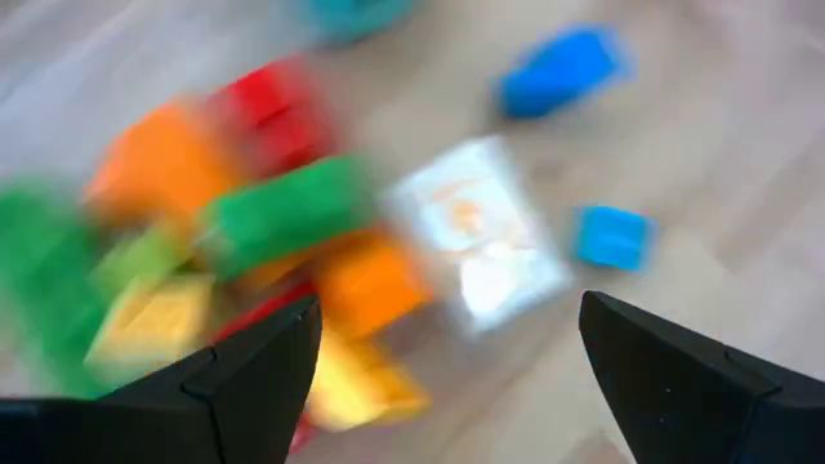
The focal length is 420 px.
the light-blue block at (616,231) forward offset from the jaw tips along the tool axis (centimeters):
12.2
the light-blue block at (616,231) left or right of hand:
right
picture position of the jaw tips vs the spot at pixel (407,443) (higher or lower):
higher
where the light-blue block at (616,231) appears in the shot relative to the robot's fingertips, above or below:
above
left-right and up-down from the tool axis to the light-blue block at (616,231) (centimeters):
10.1 to the right and 2.1 down
